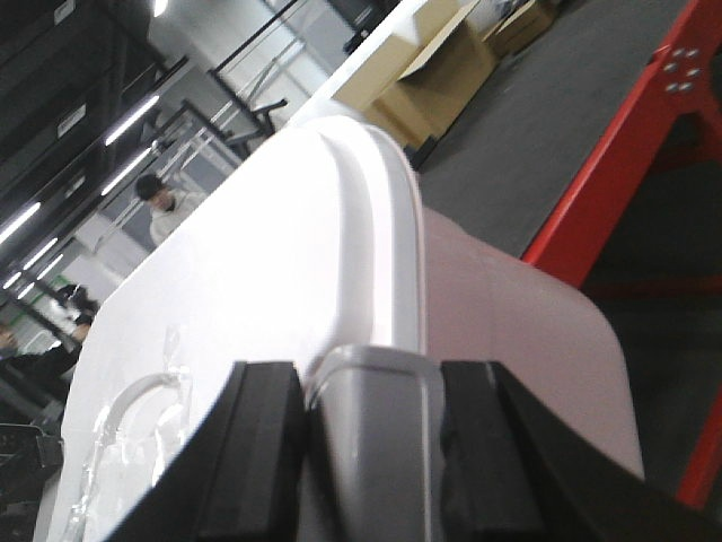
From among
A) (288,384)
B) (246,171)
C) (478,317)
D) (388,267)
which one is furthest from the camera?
(246,171)

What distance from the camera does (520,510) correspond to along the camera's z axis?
0.235ft

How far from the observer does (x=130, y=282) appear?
28.9 centimetres

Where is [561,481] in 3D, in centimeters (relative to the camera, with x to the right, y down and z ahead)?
(2.5, 2.9, 7.2)

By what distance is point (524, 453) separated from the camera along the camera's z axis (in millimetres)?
83

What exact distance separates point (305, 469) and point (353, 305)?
45 mm

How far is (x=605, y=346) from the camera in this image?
0.829 ft

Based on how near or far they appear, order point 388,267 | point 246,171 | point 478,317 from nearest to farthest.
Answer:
1. point 388,267
2. point 478,317
3. point 246,171

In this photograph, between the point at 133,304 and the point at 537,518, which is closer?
the point at 537,518

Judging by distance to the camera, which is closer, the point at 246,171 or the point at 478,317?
the point at 478,317

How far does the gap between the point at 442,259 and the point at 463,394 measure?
80 millimetres

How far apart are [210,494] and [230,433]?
0.046 ft

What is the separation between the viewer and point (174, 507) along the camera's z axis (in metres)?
0.072

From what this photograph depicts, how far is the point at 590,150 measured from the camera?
94.1 cm

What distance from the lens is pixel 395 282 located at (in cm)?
13.9

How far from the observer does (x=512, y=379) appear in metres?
0.101

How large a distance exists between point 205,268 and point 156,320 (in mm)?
38

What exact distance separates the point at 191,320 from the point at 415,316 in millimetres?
105

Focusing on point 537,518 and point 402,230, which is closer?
point 537,518

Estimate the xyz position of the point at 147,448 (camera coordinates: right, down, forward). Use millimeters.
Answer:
(-72, 66, 192)

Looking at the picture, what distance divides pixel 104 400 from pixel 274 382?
0.580 feet

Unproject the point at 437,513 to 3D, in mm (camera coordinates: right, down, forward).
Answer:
(12, 42, 91)

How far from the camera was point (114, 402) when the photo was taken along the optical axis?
22.0 centimetres
